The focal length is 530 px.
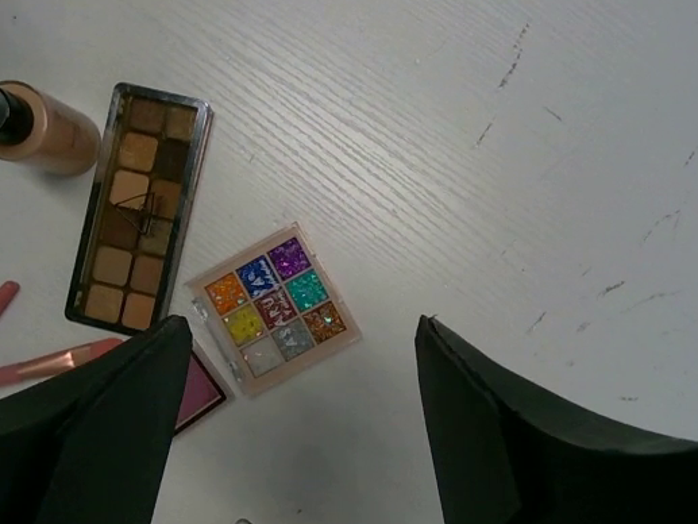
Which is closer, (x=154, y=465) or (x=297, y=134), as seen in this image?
(x=154, y=465)

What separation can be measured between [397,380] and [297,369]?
0.177 feet

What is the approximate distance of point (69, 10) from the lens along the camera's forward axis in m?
0.280

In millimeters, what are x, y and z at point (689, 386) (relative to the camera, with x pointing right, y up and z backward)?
(182, -67, -288)

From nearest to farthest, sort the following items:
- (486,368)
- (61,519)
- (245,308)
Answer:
1. (61,519)
2. (486,368)
3. (245,308)

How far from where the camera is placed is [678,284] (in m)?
0.287

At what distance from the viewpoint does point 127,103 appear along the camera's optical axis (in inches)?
10.89

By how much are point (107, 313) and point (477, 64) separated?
0.781 ft

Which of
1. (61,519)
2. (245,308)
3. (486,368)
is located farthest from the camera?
(245,308)

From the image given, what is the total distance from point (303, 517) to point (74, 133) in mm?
234

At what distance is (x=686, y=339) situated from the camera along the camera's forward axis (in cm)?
28.7

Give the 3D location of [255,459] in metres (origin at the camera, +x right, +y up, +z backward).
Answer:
(-0.051, -0.108, -0.285)

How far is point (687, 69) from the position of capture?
0.286 metres

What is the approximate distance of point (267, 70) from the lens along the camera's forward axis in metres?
0.282

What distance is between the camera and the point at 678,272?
28.7 cm

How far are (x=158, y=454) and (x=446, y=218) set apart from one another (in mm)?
201

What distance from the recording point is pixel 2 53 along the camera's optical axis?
0.918 ft

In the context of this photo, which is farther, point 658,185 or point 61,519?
point 658,185

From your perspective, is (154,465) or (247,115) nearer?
(154,465)

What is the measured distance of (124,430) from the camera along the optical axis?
0.101 metres

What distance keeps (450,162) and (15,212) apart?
238 millimetres

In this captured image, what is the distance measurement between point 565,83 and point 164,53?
0.214 metres

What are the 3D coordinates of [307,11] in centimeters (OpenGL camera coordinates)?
(-2.2, 13.3, -28.2)
